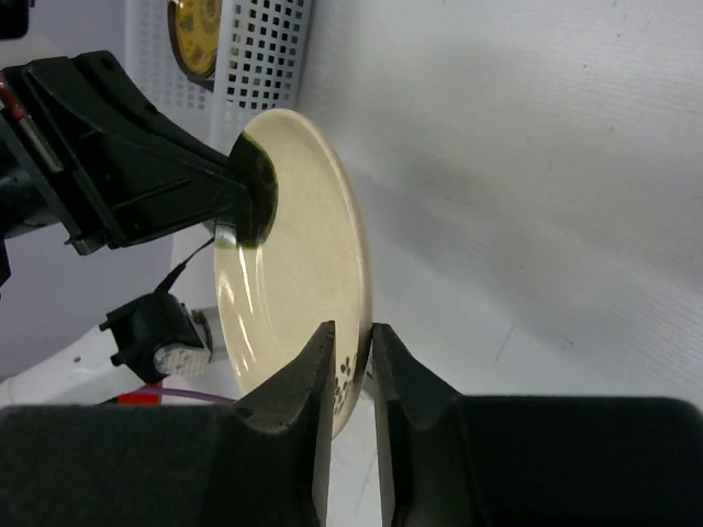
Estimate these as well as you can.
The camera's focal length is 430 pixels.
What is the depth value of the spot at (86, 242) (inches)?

approximately 9.0in

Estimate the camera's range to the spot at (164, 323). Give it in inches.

approximately 16.7in

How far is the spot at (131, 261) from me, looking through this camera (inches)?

approximately 28.4in

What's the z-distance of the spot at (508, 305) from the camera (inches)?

approximately 11.5in

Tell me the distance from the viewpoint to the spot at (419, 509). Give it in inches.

approximately 2.3in

